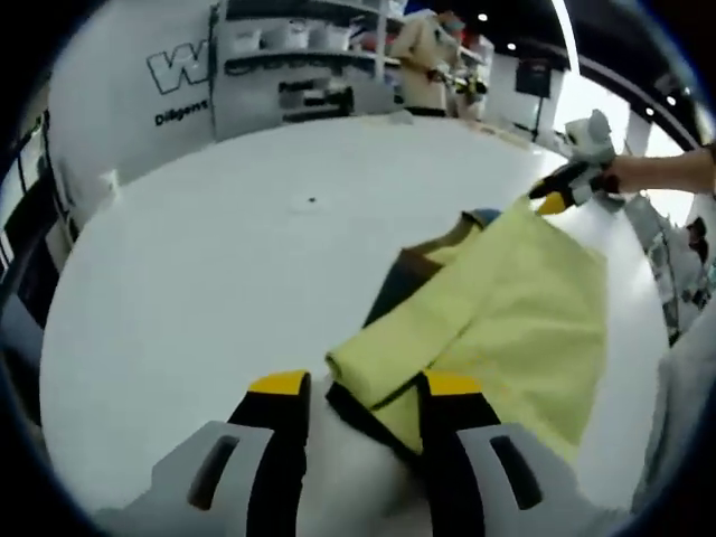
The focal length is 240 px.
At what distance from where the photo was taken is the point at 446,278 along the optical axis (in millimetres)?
180

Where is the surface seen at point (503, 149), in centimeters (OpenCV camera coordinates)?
(54.5, -46.6, 72.0)

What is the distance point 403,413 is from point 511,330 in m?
0.103

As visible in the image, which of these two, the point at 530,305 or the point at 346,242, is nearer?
the point at 530,305

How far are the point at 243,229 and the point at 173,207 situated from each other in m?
0.189

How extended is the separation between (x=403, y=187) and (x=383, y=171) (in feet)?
0.215

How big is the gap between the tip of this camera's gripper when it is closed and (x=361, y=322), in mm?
44

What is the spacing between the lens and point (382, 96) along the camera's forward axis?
192.7 cm

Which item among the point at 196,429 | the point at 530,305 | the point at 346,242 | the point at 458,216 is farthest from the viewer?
the point at 458,216

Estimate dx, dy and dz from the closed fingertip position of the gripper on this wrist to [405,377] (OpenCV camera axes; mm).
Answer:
(25, 9, -5)

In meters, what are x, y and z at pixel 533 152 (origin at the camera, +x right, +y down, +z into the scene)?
(0.861, -0.592, 0.872)

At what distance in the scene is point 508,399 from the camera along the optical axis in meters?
0.116

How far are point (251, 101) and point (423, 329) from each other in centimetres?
203.3

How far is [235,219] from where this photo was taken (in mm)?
258

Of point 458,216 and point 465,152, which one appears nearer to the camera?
point 458,216

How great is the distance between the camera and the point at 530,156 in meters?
0.768

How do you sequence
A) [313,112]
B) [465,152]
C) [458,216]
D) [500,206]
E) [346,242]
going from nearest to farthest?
[346,242]
[458,216]
[500,206]
[465,152]
[313,112]

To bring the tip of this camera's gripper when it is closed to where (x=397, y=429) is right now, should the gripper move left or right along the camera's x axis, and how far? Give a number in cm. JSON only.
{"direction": "right", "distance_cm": 2.1}

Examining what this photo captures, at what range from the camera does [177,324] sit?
148 mm

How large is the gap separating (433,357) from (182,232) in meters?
0.312

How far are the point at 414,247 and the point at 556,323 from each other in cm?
15.4

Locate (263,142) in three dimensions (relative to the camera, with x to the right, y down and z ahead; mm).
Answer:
(-274, -346, 543)

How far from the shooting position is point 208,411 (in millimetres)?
107

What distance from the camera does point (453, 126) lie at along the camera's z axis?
93.8cm

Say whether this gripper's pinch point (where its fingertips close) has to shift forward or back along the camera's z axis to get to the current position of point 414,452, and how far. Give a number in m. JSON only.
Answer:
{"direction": "back", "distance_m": 0.024}

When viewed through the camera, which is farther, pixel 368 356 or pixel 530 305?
pixel 530 305

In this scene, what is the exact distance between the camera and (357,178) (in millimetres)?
351
